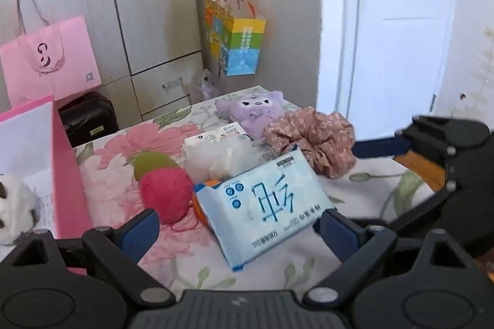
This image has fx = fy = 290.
**Turn the photo upside down with a half-turn. Is the tissue pack then to the right or left of the red yarn ball?**
Left

**Which half of a mirrored copy of this photo contains the part of the pink paper bag at pixel column 49, row 63, right or left?**
Right

**Would denying that the white plush toy at pixel column 5, row 207 is to the right of the floral scrunchie be a mistake?**
No

**Moving straight at a fixed speed, which of the red yarn ball or the purple plush toy at pixel column 253, row 108 would take the camera more seconds to touch?**
The purple plush toy

**If someone said the tissue pack is nearer the camera than the purple plush toy at pixel column 253, row 108, would they be right or wrong?**
Right

**Turned a quarter turn counterclockwise, would the tissue pack sit above the white plush toy at pixel column 5, row 207 in the picture?**
Yes

